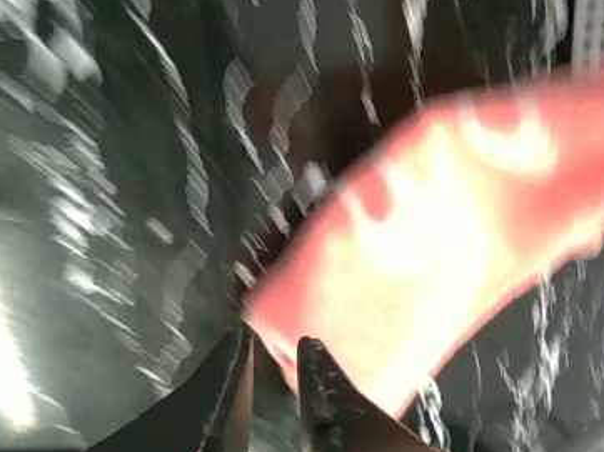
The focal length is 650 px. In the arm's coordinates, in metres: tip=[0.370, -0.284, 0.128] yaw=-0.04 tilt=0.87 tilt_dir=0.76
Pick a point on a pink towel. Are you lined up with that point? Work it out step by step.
Pink towel: pixel (498, 185)
Going straight down, the gripper lands at: (63, 243)
Gap right in the image ≈ 0.169 m
Gap up in the image ≈ 0.016 m
Image right, in the arm's axes = (cos(yaw), sin(yaw)) = (cos(-0.04), sin(-0.04)) = (0.999, -0.040)
Image up, in the arm's axes = (-sin(yaw), cos(yaw)) = (0.040, 0.999)
Move = gap right · image right + gap up · image up = 0.169 · (0.999, -0.040) + 0.016 · (0.040, 0.999) = (0.169, 0.009) m
Goal = tip + move = (0.370, -0.284) + (0.169, 0.009) = (0.539, -0.275) m
Distance to move = √(0.169² + 0.009²) = 0.169 m
Lined up (within 0.02 m)? 0.169 ≥ 0.02, so no
